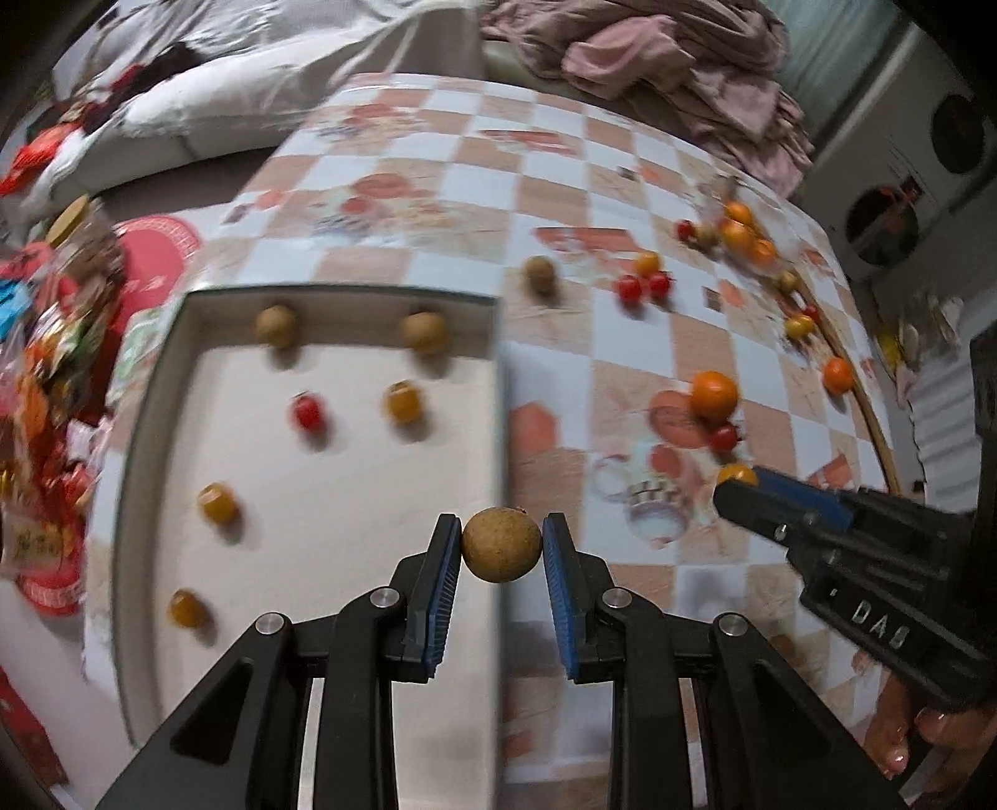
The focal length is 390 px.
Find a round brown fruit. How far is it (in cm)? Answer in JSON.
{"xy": [500, 544], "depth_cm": 11.0}
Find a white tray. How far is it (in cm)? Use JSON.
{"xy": [330, 521], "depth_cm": 17.7}
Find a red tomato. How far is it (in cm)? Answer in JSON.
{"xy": [628, 285], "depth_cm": 25.2}
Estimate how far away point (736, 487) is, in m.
0.134
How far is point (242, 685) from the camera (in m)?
0.047
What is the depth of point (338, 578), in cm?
16.7
